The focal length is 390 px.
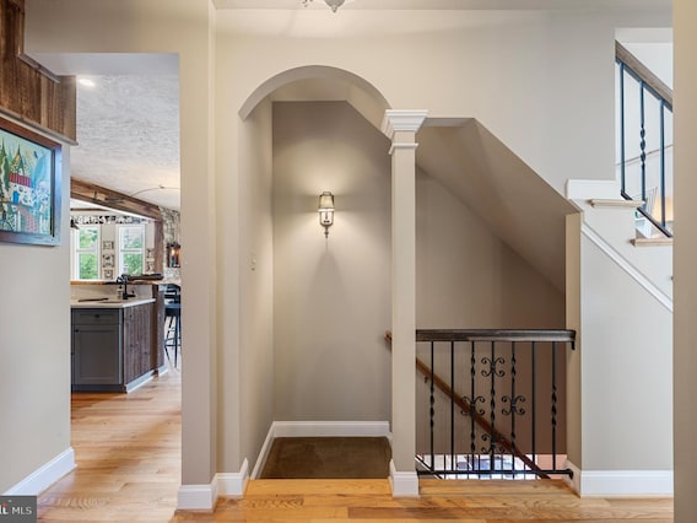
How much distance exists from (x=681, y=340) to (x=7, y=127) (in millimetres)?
3106

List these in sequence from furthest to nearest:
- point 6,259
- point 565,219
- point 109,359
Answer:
1. point 109,359
2. point 565,219
3. point 6,259

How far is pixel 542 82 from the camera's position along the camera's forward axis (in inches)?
92.2

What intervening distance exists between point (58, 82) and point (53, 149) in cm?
42

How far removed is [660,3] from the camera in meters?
2.29

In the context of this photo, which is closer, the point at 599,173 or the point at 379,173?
the point at 599,173

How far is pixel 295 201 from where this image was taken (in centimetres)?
363

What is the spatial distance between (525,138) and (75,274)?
1052cm

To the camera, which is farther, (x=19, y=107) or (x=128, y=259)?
(x=128, y=259)

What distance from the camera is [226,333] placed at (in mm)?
2267

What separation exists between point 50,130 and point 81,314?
8.83 feet

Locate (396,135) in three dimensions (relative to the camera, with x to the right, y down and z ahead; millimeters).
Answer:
(287, -746, 2315)

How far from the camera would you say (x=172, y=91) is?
9.78 feet

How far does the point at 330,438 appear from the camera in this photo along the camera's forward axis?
3577mm

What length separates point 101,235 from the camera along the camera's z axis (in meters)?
9.54

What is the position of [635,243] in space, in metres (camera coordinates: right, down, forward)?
(1.70, -0.11, 2.33)

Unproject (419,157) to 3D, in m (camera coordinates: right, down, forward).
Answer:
(0.63, -0.93, 3.49)

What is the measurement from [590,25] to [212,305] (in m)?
2.77

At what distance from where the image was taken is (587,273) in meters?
2.33

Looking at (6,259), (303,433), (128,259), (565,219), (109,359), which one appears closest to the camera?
(6,259)

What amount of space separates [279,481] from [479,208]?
2.63 metres

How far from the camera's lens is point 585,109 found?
92.2 inches

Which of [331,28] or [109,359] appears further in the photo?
[109,359]
